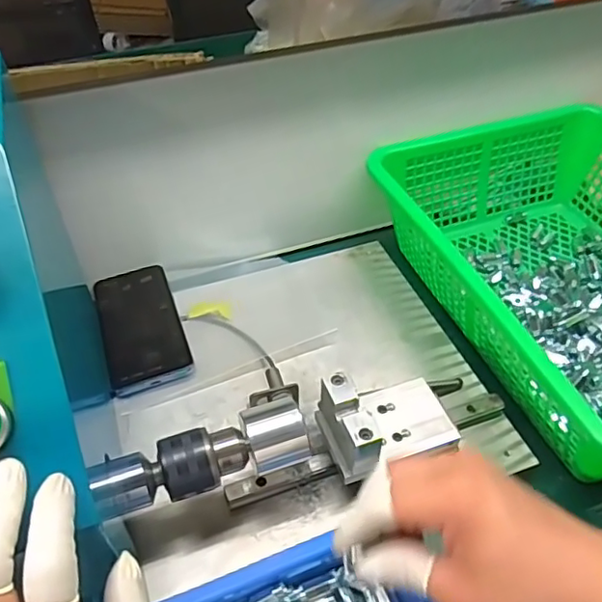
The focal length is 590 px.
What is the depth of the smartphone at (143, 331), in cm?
55.6
